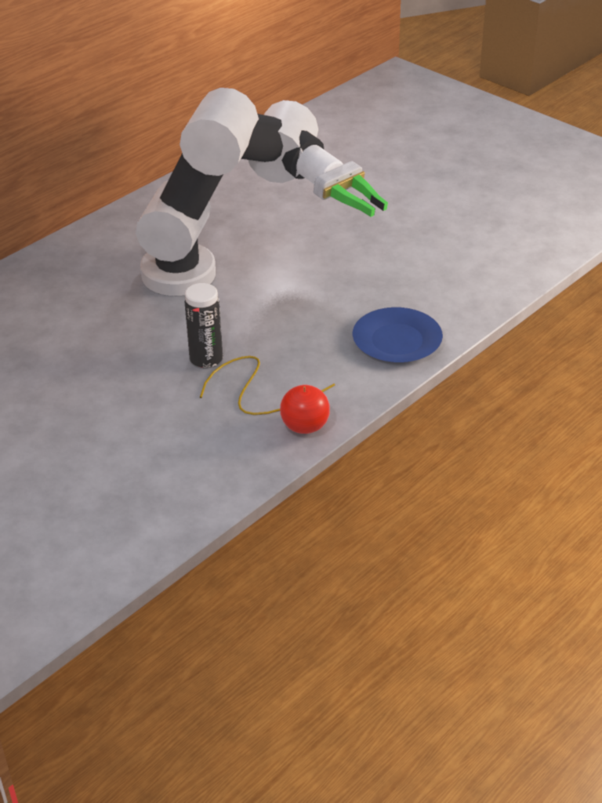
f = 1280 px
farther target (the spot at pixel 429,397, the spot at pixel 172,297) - The spot at pixel 429,397
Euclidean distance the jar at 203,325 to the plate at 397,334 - 1.2 feet
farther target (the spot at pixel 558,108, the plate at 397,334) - The spot at pixel 558,108
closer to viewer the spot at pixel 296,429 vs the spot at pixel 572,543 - The spot at pixel 296,429
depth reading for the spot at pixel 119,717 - 8.1 feet
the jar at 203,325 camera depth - 7.3 feet
